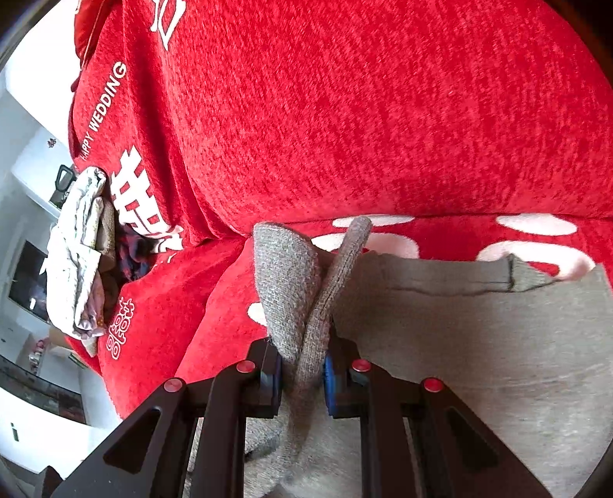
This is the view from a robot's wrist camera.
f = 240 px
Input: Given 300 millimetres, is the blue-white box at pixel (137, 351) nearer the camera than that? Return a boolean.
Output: Not visible.
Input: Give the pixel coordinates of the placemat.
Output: Placemat not found.
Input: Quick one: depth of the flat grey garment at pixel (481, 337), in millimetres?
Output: 126
